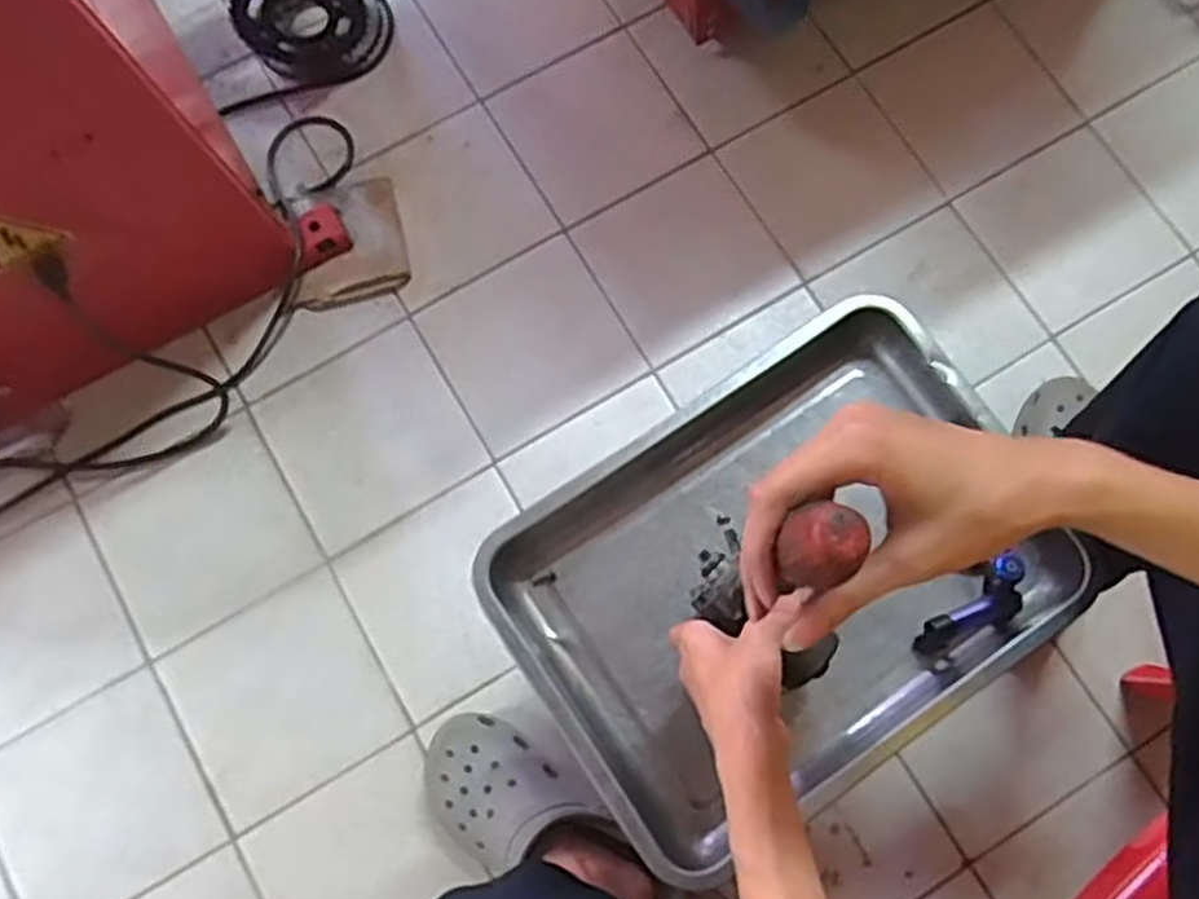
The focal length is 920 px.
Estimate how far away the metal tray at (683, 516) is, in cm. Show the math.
Edges: (560, 738), (985, 424)
Real size: about 39.6 cm
Size in the image = sqrt((985 - 560)^2 + (738 - 424)^2) = 528 px
Distance = focal length * real size / size in the image = 920 * 39.6 / 528 = 69.0 cm
